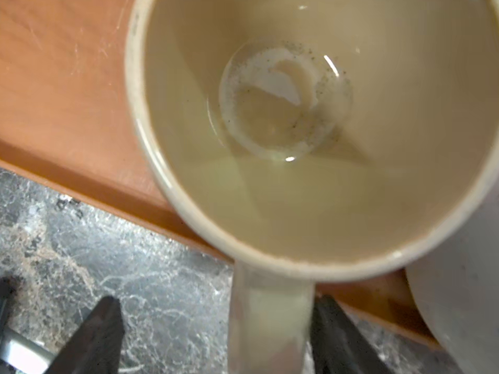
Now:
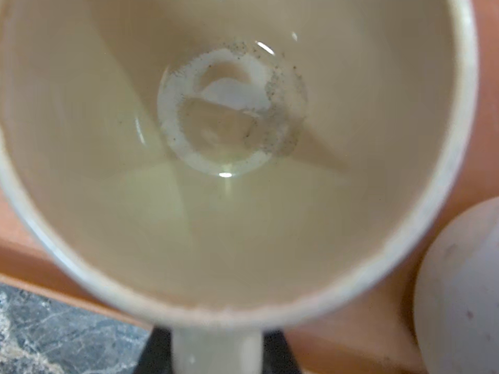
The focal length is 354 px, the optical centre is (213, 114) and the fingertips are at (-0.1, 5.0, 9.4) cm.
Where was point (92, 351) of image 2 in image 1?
[115, 259]
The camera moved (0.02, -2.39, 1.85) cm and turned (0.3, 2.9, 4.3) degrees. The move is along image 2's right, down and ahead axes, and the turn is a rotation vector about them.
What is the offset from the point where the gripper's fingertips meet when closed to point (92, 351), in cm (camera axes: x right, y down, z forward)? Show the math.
Match in image 1: (115, 259)
Lens distortion: small
Without the rotation = (115, 259) rotated by (-0.3, -2.9, -4.3) degrees = (107, 271)
Parallax in y = 271 - 351 = -80 px
Pixels from centre = 271 - 114 = 157 px
Depth = (focal length * move down - pixels from centre * move ahead) / parallax = (354 * (-2.39) - 157 * 1.85) / (-80) = (-846.06 - 290.45) / (-80) = -1136.51 / (-80) = 14.2 cm
Right of the camera ≈ -4.9 cm
Down from the camera ≈ 9.0 cm
Offset = (right, down, depth) - fingertips = (-4.9, 9.0, 14.2) - (-0.1, 5.0, 9.4) = (-4.8, 4.0, 4.8) cm
Would closing now pinch that exact spot? no
